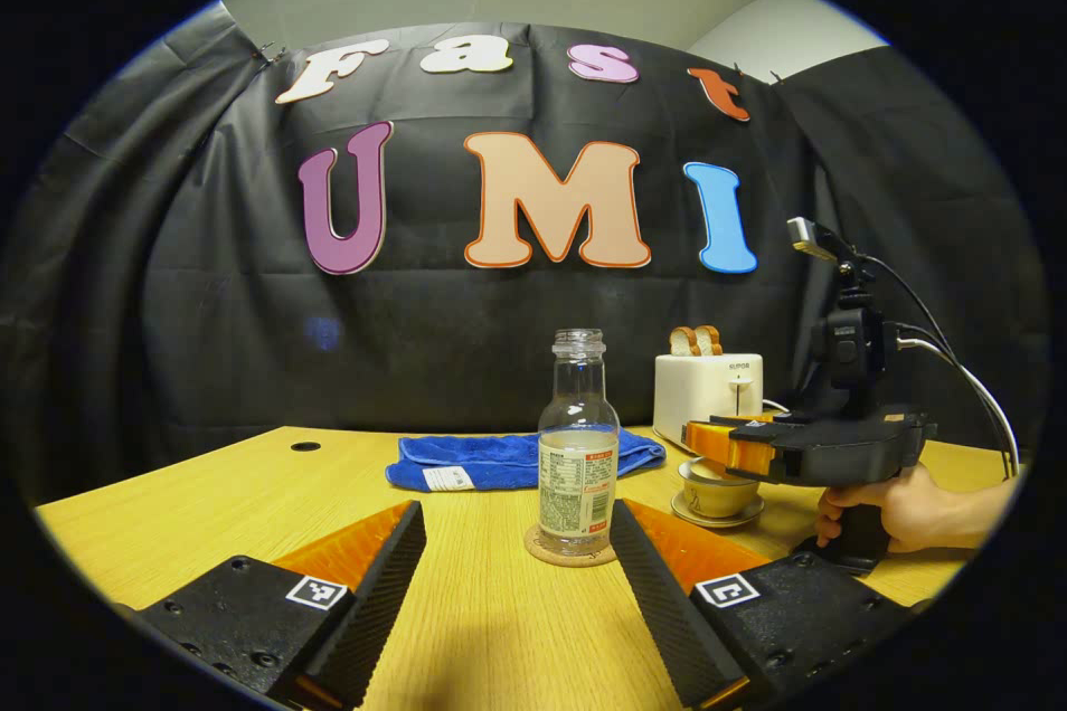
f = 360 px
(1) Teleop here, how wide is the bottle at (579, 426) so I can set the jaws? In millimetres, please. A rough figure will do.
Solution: 54
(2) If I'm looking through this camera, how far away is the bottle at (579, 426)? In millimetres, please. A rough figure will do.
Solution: 231
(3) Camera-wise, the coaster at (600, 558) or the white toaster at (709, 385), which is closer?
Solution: coaster
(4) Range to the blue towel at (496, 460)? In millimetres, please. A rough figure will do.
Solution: 423
